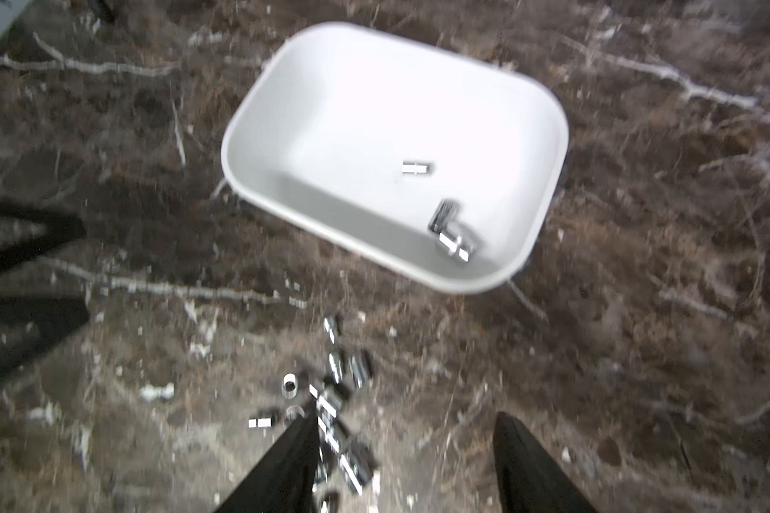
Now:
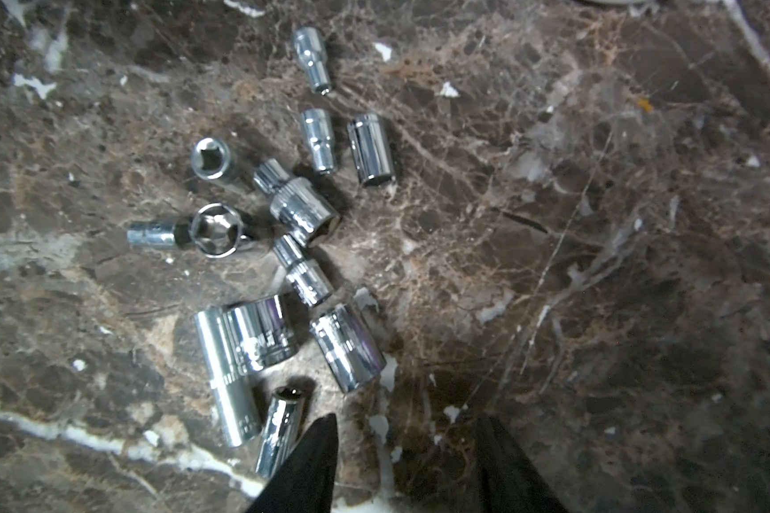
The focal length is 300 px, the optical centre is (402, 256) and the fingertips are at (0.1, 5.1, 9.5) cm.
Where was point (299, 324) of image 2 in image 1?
[331, 460]
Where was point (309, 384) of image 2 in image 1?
[335, 494]
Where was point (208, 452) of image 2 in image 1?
out of view
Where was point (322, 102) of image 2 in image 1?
[335, 344]
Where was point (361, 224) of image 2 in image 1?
[357, 401]
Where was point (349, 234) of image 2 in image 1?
[352, 408]
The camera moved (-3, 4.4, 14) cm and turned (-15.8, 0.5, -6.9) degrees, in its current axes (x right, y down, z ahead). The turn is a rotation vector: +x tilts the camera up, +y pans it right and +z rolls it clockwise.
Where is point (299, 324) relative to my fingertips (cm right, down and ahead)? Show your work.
In image 1: (331, 460)
Lens distortion: small, but non-square pixels can throw off triangulation
Depth: about 11.2 cm
Right of the camera = (x - centre x) * depth / focal length = (299 - 402) * 11.2 / 300 = -3.8 cm
Down from the camera = (y - centre y) * depth / focal length = (324 - 256) * 11.2 / 300 = 2.5 cm
Offset = (right, down, depth) - fingertips = (-3.8, 2.5, 11.2) - (0.1, 5.1, 9.5) = (-3.9, -2.6, 1.7) cm
Is that point where the fingertips would close? no
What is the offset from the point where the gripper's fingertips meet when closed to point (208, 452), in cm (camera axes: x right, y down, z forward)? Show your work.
In image 1: out of view, so can't triangulate
Depth: about 11.2 cm
Right of the camera: about -7.3 cm
Down from the camera: about 6.9 cm
Offset = (right, down, depth) - fingertips = (-7.3, 6.9, 11.2) - (0.1, 5.1, 9.5) = (-7.4, 1.8, 1.7) cm
Is that point where the fingertips would close? no
